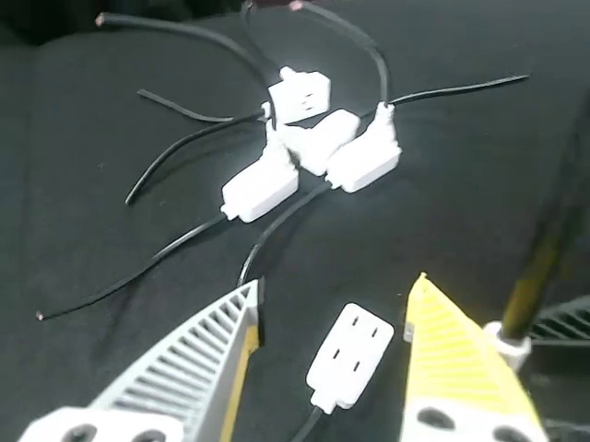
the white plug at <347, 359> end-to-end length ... 55 mm
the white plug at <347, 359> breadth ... 29 mm
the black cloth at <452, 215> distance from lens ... 293 mm
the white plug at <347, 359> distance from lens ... 216 mm
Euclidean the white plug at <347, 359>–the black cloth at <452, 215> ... 136 mm
